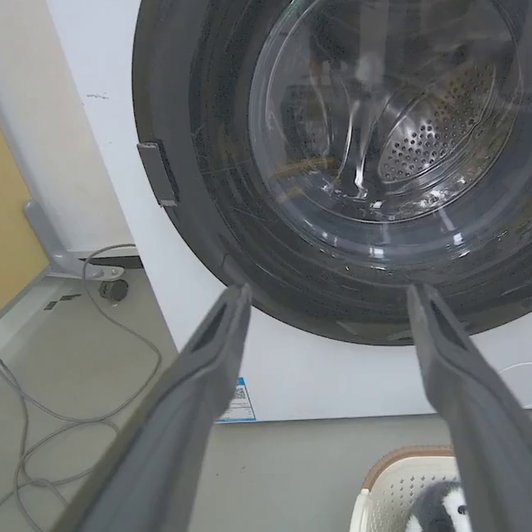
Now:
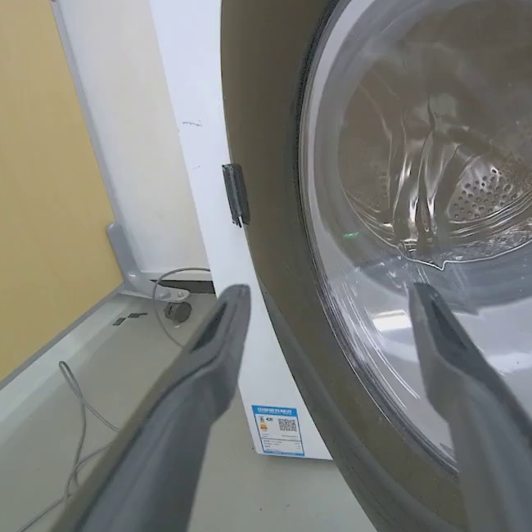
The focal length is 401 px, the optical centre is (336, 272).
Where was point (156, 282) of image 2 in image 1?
[86, 261]
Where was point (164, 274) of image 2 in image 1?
[94, 252]
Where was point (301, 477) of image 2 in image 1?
[253, 439]
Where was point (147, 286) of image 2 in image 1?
[77, 265]
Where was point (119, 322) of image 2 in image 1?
[50, 306]
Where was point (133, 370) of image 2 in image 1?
[71, 355]
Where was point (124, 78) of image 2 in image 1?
[22, 40]
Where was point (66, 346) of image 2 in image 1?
out of view
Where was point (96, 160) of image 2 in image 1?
[1, 133]
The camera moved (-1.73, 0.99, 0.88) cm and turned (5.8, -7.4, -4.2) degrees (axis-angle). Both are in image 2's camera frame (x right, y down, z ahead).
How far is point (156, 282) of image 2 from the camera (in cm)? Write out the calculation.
In image 1: (86, 261)
Lens distortion: small
Without the rotation = (86, 261) rotated by (-5.8, 7.4, 4.2) degrees = (153, 286)
Disparity in y = 286 - 282 = 4 px, too small to triangulate
Depth ≈ 112.2 cm
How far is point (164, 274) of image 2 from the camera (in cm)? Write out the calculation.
In image 1: (94, 252)
Lens distortion: small
Without the rotation = (94, 252) rotated by (-5.8, 7.4, 4.2) degrees = (161, 278)
Disparity in y = 278 - 274 = 4 px, too small to triangulate
Depth ≈ 114.8 cm
